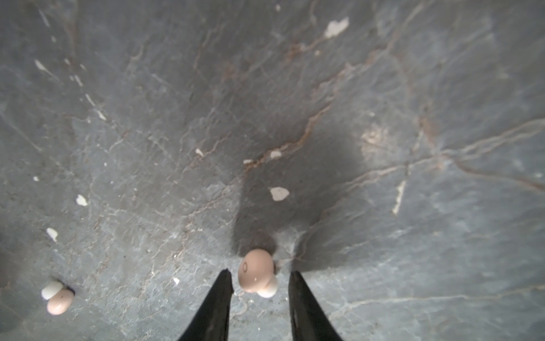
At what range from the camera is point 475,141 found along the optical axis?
2.34 inches

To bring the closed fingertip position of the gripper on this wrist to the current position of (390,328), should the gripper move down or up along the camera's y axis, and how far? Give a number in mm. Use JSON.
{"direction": "down", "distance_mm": 33}

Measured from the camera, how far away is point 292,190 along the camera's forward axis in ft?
0.262

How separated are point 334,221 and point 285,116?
0.048 meters

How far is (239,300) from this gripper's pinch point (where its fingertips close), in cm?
4.2

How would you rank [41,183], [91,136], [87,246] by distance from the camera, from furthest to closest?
[87,246] → [41,183] → [91,136]

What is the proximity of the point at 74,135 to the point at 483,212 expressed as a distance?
170mm

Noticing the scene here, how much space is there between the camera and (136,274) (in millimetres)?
133

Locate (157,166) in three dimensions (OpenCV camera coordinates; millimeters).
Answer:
(-47, -2, 87)

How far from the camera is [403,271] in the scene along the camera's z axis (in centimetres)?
8.8

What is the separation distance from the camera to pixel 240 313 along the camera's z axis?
131 mm

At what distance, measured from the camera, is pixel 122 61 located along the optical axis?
2.71 inches

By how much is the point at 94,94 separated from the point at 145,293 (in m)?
0.134

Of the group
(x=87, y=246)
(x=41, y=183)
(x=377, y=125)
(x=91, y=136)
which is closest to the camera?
(x=377, y=125)

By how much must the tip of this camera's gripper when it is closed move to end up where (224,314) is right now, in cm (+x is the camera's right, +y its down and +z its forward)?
(-1.3, -0.1, -2.3)

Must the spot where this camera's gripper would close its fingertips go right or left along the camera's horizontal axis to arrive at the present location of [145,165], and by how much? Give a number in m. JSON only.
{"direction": "left", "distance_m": 0.052}

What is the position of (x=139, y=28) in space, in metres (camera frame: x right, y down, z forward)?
(-0.040, -0.044, 0.063)

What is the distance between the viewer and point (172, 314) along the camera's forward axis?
0.495ft

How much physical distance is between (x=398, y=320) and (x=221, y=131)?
131 mm

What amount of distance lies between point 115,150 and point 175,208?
0.121ft

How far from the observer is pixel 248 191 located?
84 millimetres

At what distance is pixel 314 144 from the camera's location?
0.228 feet

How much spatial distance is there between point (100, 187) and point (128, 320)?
144 millimetres

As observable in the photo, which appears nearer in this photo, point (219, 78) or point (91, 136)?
point (219, 78)

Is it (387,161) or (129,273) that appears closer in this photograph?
(387,161)

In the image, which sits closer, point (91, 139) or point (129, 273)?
point (91, 139)

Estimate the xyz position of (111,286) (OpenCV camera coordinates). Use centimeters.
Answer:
(-11.6, 8.4, 14.9)
